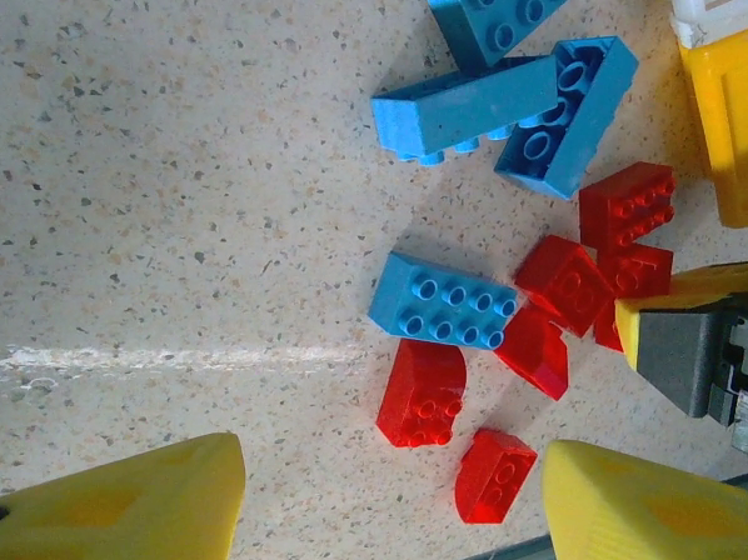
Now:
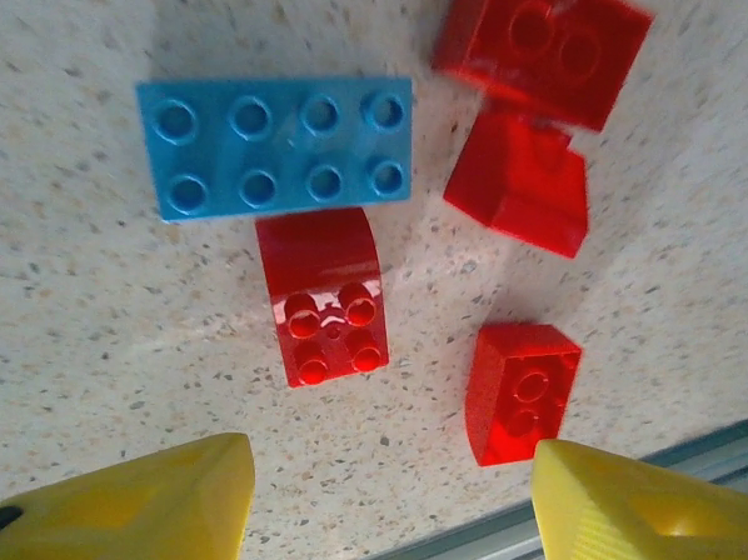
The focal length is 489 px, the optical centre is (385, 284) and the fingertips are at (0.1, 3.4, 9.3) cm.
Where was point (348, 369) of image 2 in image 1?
[432, 441]
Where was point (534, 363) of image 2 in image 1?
[511, 458]
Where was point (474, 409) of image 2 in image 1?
[466, 482]
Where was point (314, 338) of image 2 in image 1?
[424, 418]
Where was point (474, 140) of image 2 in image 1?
[520, 323]
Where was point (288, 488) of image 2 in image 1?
[331, 523]
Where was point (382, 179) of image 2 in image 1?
[493, 339]
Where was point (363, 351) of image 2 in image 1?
[444, 432]
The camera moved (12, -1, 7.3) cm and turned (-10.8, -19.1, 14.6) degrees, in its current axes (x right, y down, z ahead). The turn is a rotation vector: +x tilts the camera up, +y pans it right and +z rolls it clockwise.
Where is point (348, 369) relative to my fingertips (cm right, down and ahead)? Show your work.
In image 1: (432, 441)
Lens distortion: small
Corrected for the turn = (432, 441) rotated by (10.8, 19.1, -14.6) degrees = (632, 316)
Shift in x = 632 - 348 = 284 px
Pixels from centre = 632 - 385 = 247 px
Depth = (focal length * move right - pixels from centre * move ahead) / shift = (489 * 12 - 247 * 7.3) / 284 = (5868 - 1803.1) / 284 = 4064.9 / 284 = 14.3 cm
Right of the camera = (x - centre x) * depth / focal length = (348 - 385) * 14.3 / 489 = -1.1 cm
Down from the camera = (y - centre y) * depth / focal length = (369 - 284) * 14.3 / 489 = 2.5 cm
From the fingertips = (right, down, depth) - fingertips = (-1.1, 2.5, 14.3) - (0.1, 3.4, 9.3) = (-1.2, -0.9, 5.0) cm
Between the fingers? no
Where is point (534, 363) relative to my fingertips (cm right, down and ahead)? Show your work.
In image 1: (511, 458)
Lens distortion: small
Corrected for the turn = (511, 458) rotated by (10.8, 19.1, -14.6) degrees = (733, 317)
Shift in x = 733 - 534 = 199 px
Pixels from centre = 733 - 385 = 348 px
Depth = (focal length * move right - pixels from centre * move ahead) / shift = (489 * 12 - 348 * 7.3) / 199 = (5868 - 2540.4) / 199 = 3327.6 / 199 = 16.7 cm
Right of the camera = (x - centre x) * depth / focal length = (534 - 385) * 16.7 / 489 = 5.1 cm
Down from the camera = (y - centre y) * depth / focal length = (363 - 284) * 16.7 / 489 = 2.7 cm
From the fingertips = (right, down, depth) - fingertips = (5.1, 2.7, 16.7) - (0.1, 3.4, 9.3) = (5.0, -0.7, 7.4) cm
Between the fingers? no
